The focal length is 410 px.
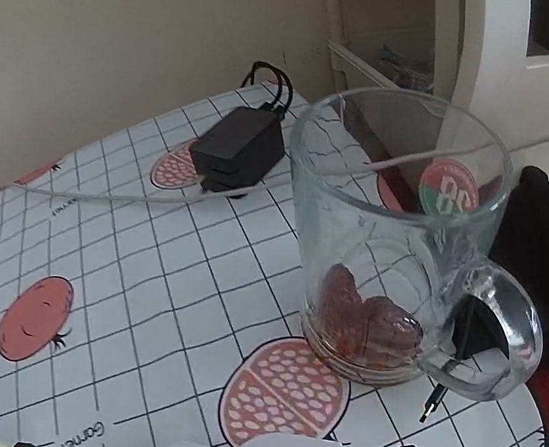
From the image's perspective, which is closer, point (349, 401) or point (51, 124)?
point (349, 401)

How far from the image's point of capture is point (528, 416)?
168 mm

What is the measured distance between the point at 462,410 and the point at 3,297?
32.6 centimetres

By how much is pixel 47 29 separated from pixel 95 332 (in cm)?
32.8

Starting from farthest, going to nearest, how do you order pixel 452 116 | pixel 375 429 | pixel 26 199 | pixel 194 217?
pixel 26 199, pixel 194 217, pixel 375 429, pixel 452 116

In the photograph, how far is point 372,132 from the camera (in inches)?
6.75

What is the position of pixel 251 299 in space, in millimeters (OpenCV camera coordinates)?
(-13, 45, 236)

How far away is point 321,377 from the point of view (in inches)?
7.79

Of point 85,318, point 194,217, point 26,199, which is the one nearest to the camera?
point 85,318

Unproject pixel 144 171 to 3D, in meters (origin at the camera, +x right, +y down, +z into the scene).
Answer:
(-0.111, -0.049, 0.344)

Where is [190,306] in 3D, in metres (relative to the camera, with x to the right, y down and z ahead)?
(-0.051, 0.049, 0.237)

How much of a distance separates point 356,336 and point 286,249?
96 millimetres

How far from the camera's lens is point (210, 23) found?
0.417 meters

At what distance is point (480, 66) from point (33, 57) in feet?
1.334

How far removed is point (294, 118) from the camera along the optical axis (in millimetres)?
368

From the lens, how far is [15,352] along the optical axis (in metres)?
0.227

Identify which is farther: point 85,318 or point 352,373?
point 85,318

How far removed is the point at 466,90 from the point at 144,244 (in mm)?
232

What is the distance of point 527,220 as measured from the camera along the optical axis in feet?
0.754

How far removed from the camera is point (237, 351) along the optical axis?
0.700ft

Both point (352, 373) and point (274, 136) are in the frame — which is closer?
point (352, 373)

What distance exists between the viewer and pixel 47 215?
32.5 centimetres

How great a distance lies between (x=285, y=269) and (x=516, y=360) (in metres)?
0.159
